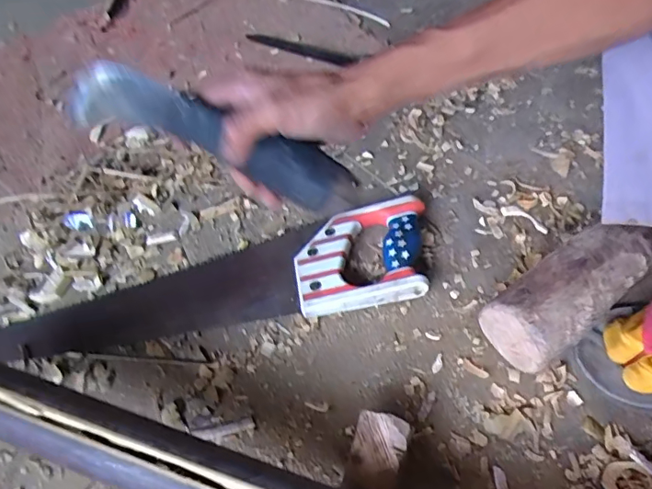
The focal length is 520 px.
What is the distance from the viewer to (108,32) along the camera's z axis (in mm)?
860

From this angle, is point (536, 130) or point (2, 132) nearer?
point (536, 130)

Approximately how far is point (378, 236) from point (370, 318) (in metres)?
0.10

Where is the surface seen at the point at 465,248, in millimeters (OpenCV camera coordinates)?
(147, 4, 543)

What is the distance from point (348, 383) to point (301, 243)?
0.16m

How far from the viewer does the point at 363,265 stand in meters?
0.54

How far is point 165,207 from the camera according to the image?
24.00 inches

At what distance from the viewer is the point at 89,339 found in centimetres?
51.6

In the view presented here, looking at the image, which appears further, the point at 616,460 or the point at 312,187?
the point at 616,460

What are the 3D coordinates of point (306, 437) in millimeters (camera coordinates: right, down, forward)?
(-17, 167, 448)

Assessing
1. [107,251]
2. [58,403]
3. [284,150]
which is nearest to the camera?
[284,150]

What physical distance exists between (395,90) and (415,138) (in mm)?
304

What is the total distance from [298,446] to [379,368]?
0.10 m

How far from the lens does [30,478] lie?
0.44 m

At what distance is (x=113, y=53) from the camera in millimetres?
829

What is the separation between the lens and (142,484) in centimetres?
36.0

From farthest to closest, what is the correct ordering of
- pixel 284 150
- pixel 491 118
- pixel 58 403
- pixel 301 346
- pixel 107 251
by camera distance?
pixel 491 118, pixel 107 251, pixel 301 346, pixel 58 403, pixel 284 150

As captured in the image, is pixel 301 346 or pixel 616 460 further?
pixel 301 346

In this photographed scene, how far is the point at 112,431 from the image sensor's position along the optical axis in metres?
0.37

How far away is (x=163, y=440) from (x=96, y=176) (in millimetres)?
363

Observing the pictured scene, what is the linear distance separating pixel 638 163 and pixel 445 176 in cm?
20.8

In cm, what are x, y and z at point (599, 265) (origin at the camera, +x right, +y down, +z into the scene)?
(23.4, 1.8, 44.2)

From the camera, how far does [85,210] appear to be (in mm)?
588
